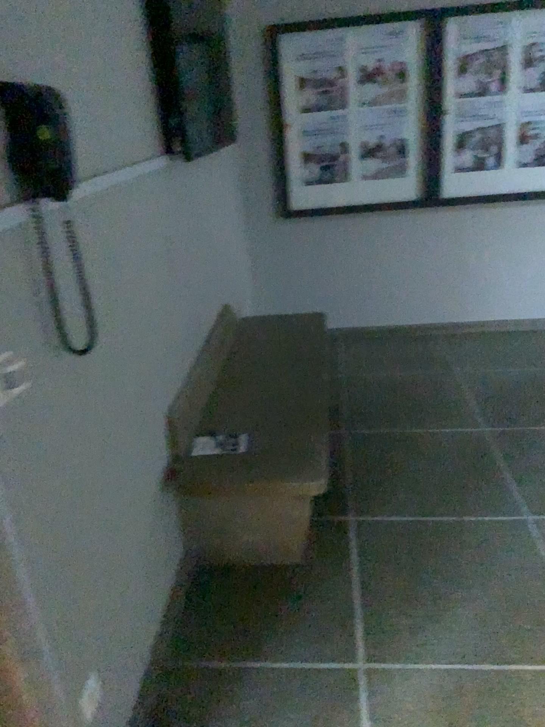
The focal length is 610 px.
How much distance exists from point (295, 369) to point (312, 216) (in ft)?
5.41

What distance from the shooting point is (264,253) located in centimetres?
416

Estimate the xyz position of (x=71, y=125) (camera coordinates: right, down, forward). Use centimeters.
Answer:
(-45, -52, 138)

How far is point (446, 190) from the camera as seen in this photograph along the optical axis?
3.90 metres

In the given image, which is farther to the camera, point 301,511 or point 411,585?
point 301,511

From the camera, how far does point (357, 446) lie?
2930mm

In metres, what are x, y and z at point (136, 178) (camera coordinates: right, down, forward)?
(-0.40, -0.53, 1.81)

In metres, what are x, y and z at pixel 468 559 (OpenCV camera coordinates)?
(0.71, 0.73, 2.18)

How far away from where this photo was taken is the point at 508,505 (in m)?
2.44

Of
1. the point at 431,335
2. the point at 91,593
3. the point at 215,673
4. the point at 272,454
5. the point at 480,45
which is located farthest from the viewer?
the point at 431,335

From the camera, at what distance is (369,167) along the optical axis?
3900 mm

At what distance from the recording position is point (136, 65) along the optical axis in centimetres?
180

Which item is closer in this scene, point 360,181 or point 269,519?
point 269,519

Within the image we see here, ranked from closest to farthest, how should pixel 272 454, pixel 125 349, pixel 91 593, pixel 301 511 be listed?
pixel 91 593, pixel 125 349, pixel 272 454, pixel 301 511

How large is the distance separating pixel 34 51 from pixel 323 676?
69.4 inches

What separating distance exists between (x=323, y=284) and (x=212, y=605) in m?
2.60

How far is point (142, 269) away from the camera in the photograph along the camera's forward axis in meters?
1.84

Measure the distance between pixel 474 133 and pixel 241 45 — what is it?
5.00 feet

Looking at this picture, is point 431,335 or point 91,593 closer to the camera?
point 91,593

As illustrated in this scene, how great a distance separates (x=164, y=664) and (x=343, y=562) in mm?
714

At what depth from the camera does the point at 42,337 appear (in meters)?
1.17

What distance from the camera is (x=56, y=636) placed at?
50.0 inches

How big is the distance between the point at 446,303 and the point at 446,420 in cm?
133
